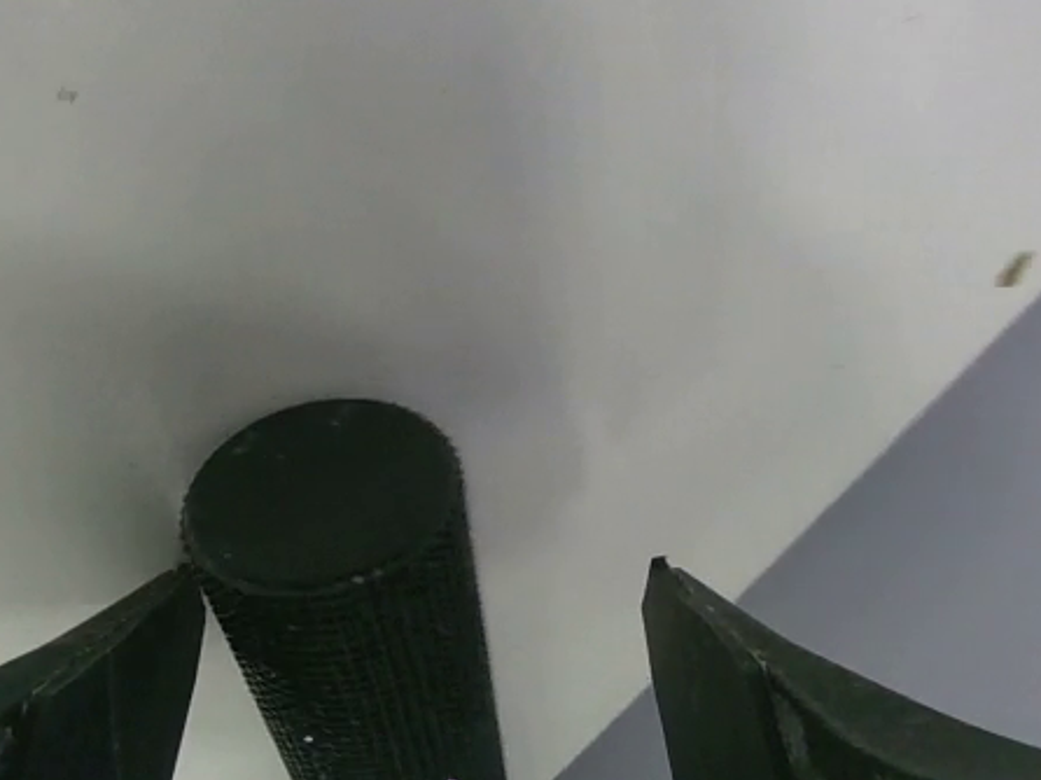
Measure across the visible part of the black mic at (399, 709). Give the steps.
True span ≈ 3.6 cm
Edge pixels: (268, 729), (492, 696)
Span in the image = sqrt((492 - 268)^2 + (729 - 696)^2) = 226 px
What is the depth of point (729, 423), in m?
0.181
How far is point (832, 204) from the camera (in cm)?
15.5
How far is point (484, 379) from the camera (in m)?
0.150
